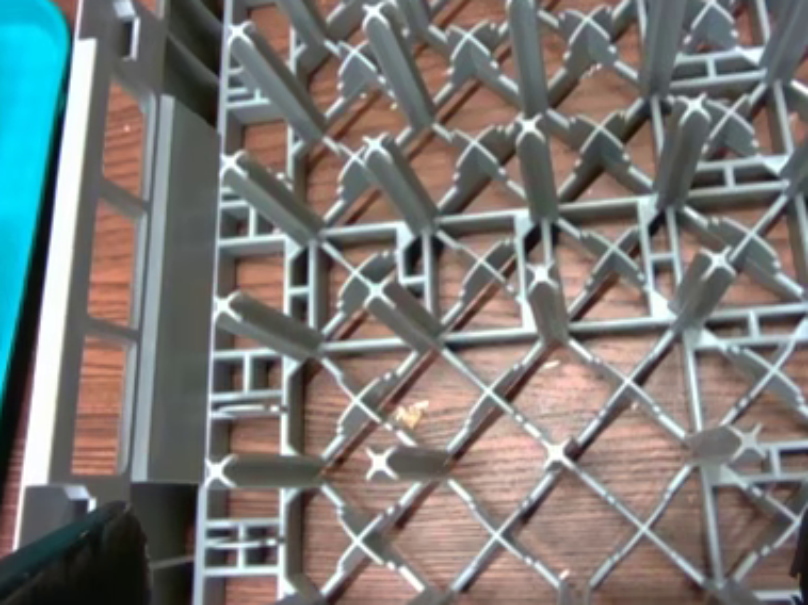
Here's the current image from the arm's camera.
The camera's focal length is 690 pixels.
> the dish rack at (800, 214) less than 10 cm from the end effector fingertips
nope
